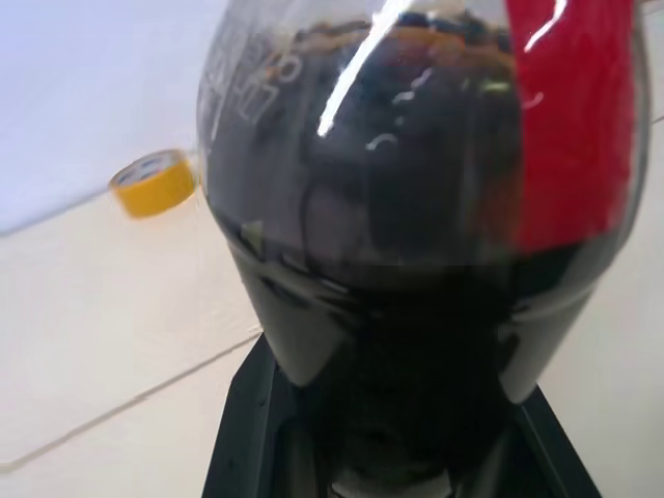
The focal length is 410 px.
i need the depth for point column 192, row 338 26.3 centimetres
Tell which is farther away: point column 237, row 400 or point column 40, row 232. point column 40, row 232
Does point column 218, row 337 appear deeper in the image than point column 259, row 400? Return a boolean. true
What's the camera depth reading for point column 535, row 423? 6.7 centimetres
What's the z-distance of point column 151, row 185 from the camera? 41.6 centimetres
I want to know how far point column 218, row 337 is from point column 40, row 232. 34.9 centimetres
